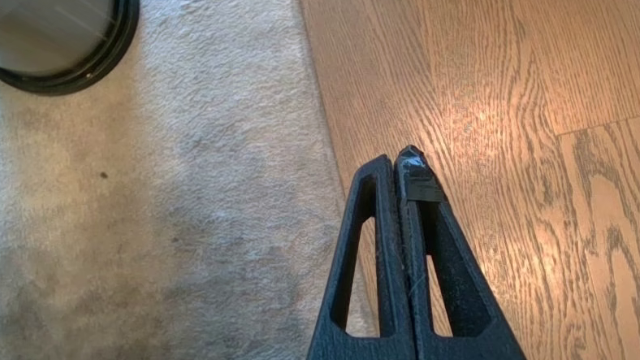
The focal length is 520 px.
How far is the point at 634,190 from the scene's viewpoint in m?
0.605

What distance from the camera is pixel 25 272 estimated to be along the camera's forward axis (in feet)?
2.245

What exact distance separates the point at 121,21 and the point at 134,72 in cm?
6.4

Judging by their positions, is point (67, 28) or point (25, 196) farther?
point (25, 196)

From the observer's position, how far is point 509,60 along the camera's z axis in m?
0.636

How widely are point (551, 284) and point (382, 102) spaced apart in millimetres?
302

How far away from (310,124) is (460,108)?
18.7 centimetres

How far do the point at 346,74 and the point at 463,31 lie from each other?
0.156 meters

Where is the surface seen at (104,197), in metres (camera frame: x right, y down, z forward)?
(-0.276, 0.023, 0.680)

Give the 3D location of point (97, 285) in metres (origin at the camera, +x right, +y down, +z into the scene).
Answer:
(-0.283, 0.134, 0.672)

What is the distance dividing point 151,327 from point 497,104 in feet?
1.683

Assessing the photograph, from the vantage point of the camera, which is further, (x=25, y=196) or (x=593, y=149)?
(x=25, y=196)

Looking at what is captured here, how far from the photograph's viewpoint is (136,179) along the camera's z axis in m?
0.677

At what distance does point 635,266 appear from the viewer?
0.600 metres

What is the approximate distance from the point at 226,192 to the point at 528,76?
402 millimetres

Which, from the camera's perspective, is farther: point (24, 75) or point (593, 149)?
point (24, 75)

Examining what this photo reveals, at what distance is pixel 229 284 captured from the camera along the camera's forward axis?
2.140 feet

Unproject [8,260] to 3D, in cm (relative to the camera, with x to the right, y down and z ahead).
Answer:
(-40.2, 10.4, 68.8)

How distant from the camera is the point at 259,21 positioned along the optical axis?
26.58 inches

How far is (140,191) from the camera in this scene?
675 millimetres

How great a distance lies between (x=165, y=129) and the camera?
678 millimetres
